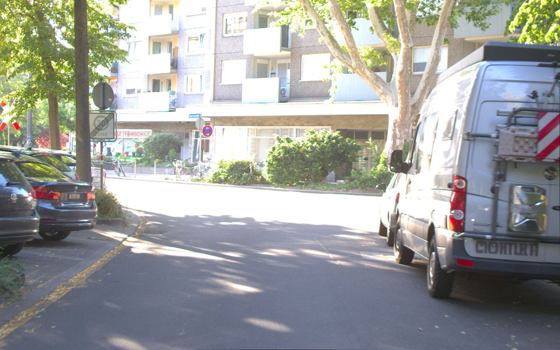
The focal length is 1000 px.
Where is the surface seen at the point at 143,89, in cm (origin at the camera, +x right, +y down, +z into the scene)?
(-1048, -635, 7756)

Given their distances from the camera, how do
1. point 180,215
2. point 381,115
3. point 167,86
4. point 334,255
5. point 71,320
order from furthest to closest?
1. point 167,86
2. point 381,115
3. point 180,215
4. point 334,255
5. point 71,320

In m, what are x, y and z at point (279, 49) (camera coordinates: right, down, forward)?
(0.05, -6.67, 55.01)

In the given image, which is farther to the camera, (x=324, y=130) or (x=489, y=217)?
(x=324, y=130)

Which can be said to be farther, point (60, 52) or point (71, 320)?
point (60, 52)

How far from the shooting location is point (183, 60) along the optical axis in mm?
73391

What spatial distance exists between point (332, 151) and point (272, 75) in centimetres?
1679

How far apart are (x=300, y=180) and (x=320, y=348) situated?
1386 inches

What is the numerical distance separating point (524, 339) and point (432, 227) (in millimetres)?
3167

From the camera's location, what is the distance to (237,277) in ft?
41.3

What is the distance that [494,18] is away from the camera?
38392 millimetres

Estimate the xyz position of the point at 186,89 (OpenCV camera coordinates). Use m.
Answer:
(-6.54, -5.81, 71.35)

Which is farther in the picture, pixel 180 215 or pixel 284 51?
pixel 284 51

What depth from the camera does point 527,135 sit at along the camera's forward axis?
9856 millimetres

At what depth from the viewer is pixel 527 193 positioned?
9977 millimetres

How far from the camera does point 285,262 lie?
47.3ft

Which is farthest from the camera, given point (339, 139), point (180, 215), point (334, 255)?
point (339, 139)

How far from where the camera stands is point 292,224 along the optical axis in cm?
2236

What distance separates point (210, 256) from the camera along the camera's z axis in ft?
49.8

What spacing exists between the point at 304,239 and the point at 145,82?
58.1 metres

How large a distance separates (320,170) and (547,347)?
110ft

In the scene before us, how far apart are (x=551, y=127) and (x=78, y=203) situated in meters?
8.30

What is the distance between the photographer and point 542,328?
965 cm
